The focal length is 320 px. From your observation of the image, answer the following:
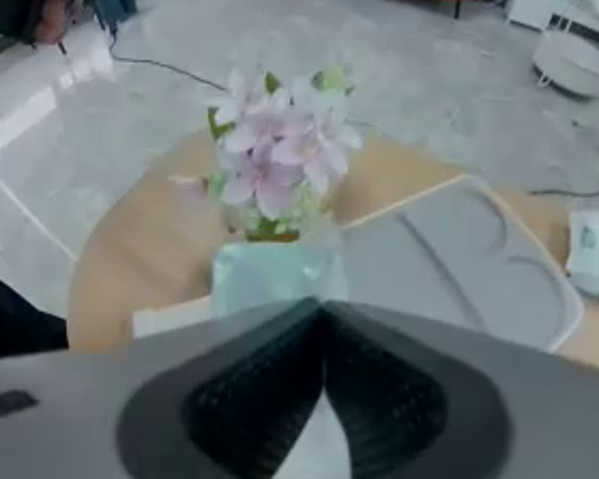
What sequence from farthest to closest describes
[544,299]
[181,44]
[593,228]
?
[181,44]
[593,228]
[544,299]

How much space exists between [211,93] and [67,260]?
85.3 cm

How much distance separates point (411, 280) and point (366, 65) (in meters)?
1.400

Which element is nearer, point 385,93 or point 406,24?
point 385,93

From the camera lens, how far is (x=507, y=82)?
1325 millimetres

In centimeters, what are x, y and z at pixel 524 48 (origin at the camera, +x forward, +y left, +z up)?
(150.6, -143.7, 113.4)

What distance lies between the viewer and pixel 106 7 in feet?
4.948

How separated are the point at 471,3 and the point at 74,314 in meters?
2.840

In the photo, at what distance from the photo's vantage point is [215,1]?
173.4 centimetres

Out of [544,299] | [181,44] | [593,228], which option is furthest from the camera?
[181,44]

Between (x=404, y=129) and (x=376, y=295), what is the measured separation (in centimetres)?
104.8

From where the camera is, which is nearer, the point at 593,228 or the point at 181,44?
the point at 593,228

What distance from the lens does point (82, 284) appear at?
40.2 cm

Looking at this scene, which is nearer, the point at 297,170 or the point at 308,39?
the point at 297,170

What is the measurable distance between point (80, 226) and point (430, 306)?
107.4 cm

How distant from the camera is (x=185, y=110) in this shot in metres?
1.229

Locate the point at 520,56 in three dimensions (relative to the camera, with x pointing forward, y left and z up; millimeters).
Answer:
(1457, -1336, 1026)

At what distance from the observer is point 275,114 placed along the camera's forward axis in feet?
0.909

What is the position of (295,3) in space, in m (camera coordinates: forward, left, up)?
(1.708, 0.059, 1.490)

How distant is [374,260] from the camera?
312mm

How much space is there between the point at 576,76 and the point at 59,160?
2372 mm

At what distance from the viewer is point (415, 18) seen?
1635 millimetres

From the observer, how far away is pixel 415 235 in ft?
1.057
